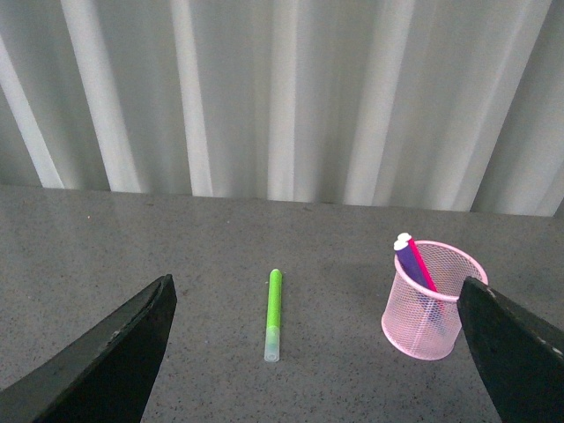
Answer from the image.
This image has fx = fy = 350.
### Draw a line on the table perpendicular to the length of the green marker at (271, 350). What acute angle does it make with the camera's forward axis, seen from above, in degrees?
90 degrees.

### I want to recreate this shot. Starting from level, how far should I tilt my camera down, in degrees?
30 degrees.

